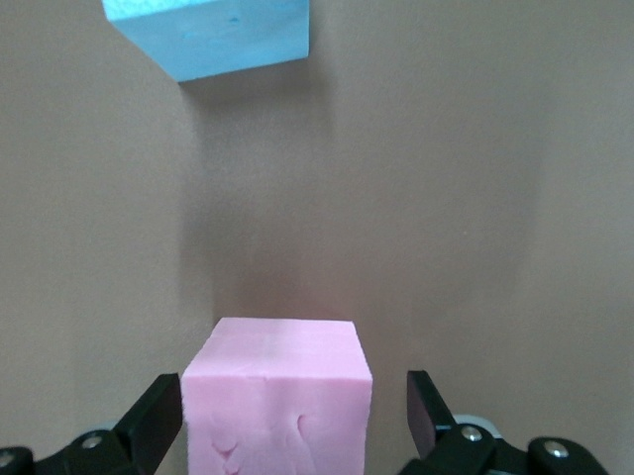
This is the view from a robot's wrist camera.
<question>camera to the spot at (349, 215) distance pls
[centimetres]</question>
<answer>around 17.6cm</answer>
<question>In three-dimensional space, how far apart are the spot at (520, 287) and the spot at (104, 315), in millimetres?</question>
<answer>around 197mm</answer>
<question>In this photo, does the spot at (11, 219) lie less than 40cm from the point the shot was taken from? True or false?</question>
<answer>true</answer>
